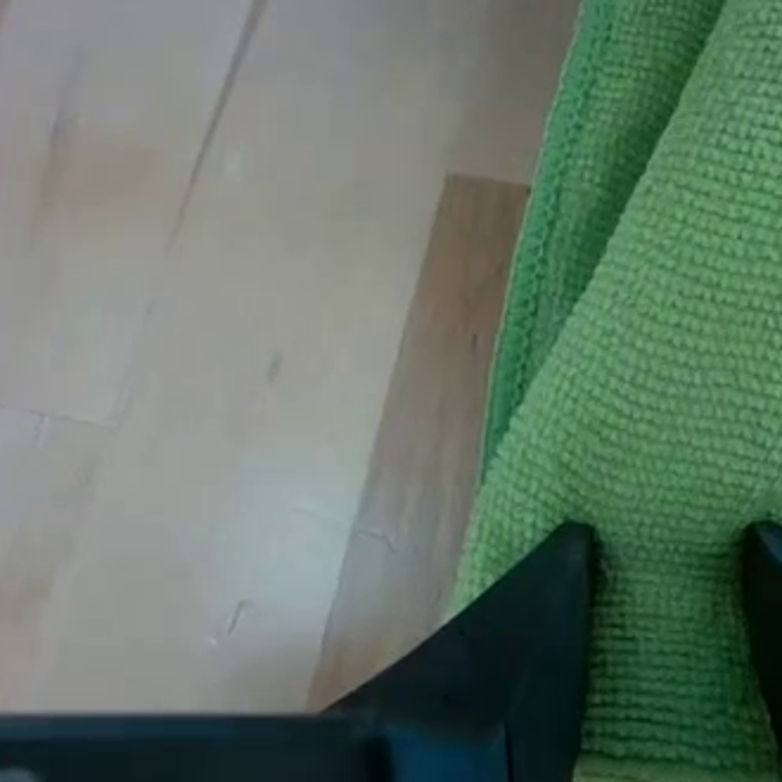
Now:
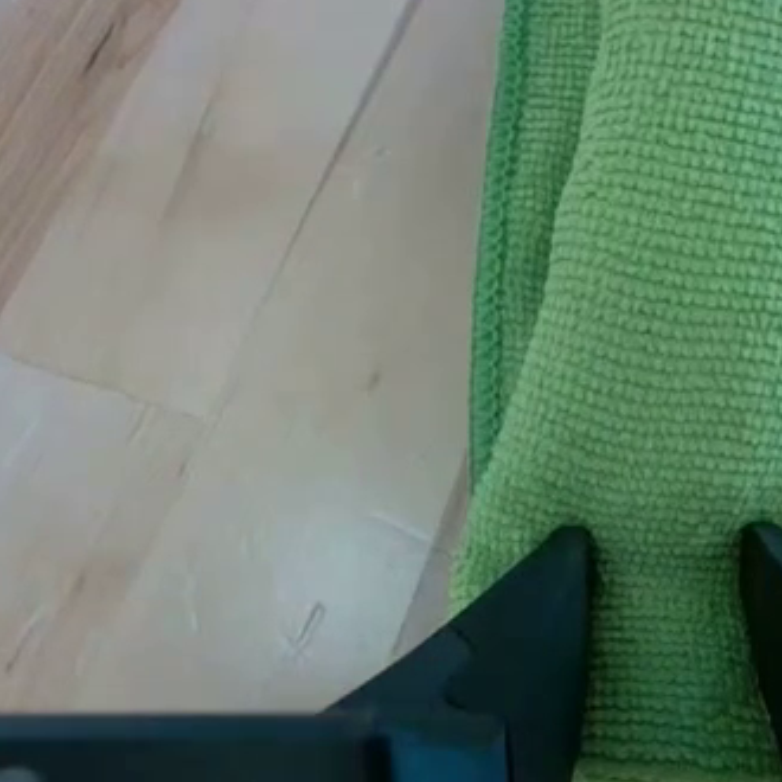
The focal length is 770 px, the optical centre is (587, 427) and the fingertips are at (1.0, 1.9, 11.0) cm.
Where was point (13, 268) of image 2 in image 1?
out of view
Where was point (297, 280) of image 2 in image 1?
[184, 273]
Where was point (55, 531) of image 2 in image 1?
out of view
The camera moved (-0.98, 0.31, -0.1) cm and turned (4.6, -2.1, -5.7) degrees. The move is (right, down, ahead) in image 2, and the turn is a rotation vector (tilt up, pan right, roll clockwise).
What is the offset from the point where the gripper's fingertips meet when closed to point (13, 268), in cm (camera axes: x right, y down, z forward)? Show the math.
Match in image 1: out of view, so can't triangulate
Depth by eye: about 13.4 cm
Right of the camera = (x - centre x) * depth / focal length = (13 - 587) * 13.4 / 770 = -10.0 cm
Down from the camera = (y - centre y) * depth / focal length = (268 - 427) * 13.4 / 770 = -2.8 cm
From the fingertips = (right, down, depth) - fingertips = (-10.0, -2.8, 13.4) - (1.0, 1.9, 11.0) = (-11.0, -4.7, 2.4) cm
If I closed now, would that point be between the fingertips? no
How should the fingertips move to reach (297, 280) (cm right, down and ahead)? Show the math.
Match in image 1: (184, 273)
Lens distortion: small
With the camera's turn undone = (184, 273) rotated by (-4.6, 2.1, 5.7) degrees = (238, 302)
Shift in x = 238 - 297 = -59 px
Pixels from centre = 238 - 587 = -349 px
Depth = (focal length * move right - pixels from centre * move ahead) / shift = (770 * (-0.98) - (-349) * (-0.1)) / (-59) = (-754.6 - 34.9) / (-59) = -789.5 / (-59) = 13.4 cm
Right of the camera = (x - centre x) * depth / focal length = (297 - 587) * 13.4 / 770 = -5.0 cm
Down from the camera = (y - centre y) * depth / focal length = (280 - 427) * 13.4 / 770 = -2.6 cm
From the fingertips = (right, down, depth) - fingertips = (-5.0, -2.6, 13.4) - (1.0, 1.9, 11.0) = (-6.0, -4.5, 2.4) cm
If I closed now, would that point be between the fingertips? no
